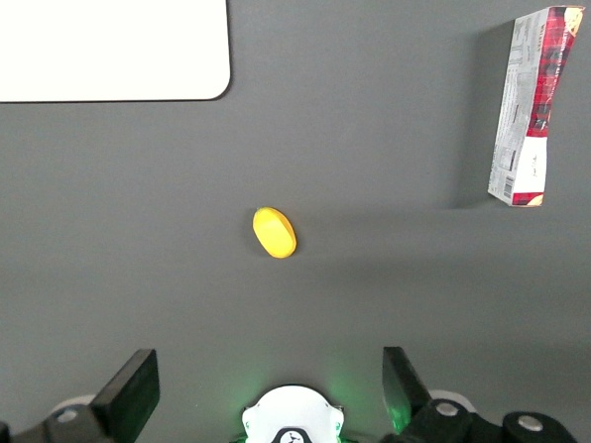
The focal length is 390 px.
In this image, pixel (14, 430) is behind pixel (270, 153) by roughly 19 cm.
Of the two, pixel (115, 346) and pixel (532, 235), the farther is pixel (115, 346).
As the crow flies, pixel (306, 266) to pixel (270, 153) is 18 cm.
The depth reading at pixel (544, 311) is 61 cm.
